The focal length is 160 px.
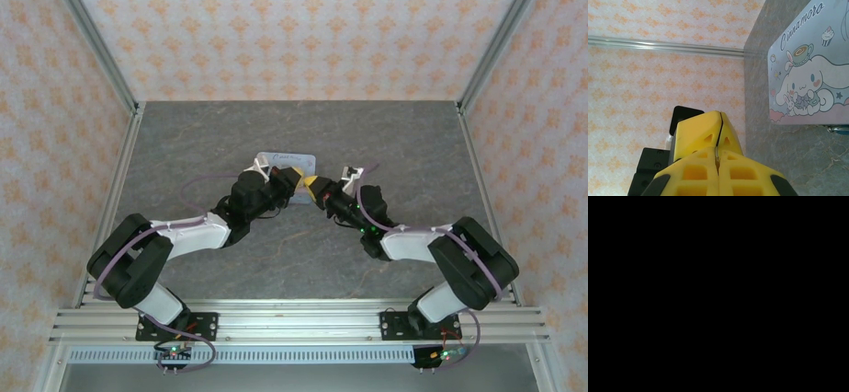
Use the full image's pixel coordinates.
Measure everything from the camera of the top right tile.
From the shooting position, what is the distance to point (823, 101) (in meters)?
0.14

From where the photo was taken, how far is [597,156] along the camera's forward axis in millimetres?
636

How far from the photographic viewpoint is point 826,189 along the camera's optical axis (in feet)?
0.75

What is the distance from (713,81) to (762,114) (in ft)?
1.20

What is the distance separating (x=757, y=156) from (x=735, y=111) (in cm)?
27.6

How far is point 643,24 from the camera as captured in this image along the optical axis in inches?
25.95

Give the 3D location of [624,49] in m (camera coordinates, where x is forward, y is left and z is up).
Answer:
(0.769, 0.465, 0.227)

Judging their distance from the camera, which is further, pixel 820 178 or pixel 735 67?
pixel 735 67

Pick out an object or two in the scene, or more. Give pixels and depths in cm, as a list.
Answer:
- key (716, 154): 8.3 cm
- padlock (837, 129): 16.9 cm

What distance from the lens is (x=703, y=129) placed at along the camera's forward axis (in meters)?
0.10

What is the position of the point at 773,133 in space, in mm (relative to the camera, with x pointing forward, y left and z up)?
(405, -137, -93)

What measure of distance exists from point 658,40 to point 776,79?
69.0cm

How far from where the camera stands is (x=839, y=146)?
0.21 metres

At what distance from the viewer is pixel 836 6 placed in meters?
0.13

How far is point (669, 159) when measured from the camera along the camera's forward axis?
144 millimetres

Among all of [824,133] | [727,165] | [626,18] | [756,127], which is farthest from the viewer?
[626,18]

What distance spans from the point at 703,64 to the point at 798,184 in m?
0.65

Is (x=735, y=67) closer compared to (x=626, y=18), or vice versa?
(x=626, y=18)
